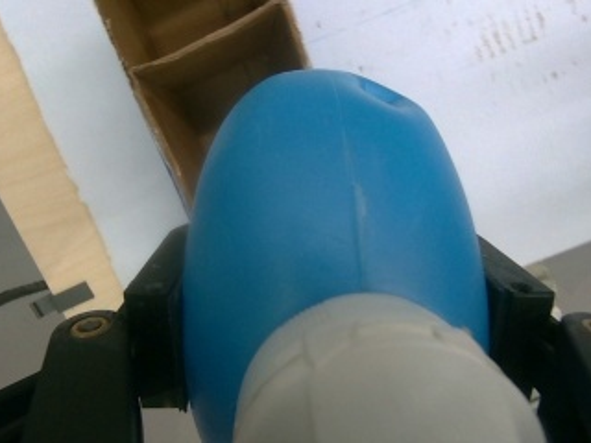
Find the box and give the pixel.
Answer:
[194,65]

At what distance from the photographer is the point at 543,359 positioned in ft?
0.256

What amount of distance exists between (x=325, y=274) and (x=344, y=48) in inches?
14.19

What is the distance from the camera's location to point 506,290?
80 millimetres

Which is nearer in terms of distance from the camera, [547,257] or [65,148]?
[65,148]

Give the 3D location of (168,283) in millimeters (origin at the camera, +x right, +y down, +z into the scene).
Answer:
(-26, 12, 80)

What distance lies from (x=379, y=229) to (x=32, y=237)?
441mm

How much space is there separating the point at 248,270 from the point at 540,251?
465mm

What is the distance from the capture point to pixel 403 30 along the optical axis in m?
0.383

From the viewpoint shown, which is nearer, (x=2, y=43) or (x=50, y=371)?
(x=50, y=371)

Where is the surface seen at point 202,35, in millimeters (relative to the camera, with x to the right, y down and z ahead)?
(-86, -171, 366)

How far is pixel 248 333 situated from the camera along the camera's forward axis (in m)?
0.069

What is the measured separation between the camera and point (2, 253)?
1165mm

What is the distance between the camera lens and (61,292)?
1.381ft

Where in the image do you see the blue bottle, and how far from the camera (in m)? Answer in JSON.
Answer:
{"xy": [333, 240], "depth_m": 0.070}

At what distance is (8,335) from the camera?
1224 mm

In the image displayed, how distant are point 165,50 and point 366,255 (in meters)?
0.363

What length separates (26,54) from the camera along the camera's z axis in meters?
0.363
